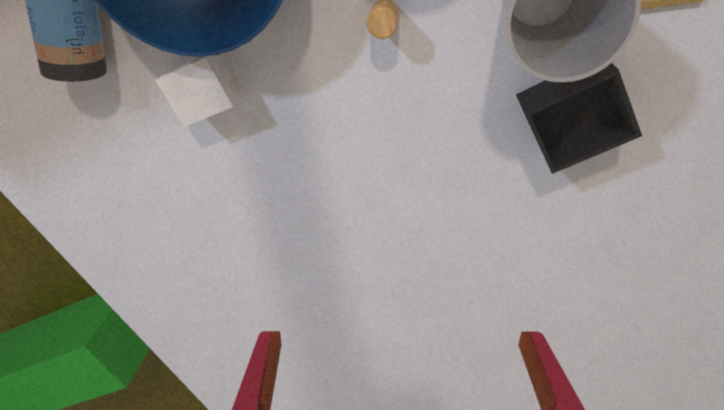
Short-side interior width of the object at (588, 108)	6 cm
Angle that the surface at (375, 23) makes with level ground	0°
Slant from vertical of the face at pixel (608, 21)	7°
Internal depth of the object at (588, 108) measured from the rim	4 cm
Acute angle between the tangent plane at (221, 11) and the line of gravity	42°
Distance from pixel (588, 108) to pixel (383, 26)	20 cm
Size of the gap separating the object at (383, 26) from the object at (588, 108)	12 cm
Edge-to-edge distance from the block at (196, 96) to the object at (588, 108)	25 cm
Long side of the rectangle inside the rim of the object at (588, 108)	7 cm
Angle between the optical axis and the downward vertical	32°
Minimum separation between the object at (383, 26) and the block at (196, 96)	14 cm
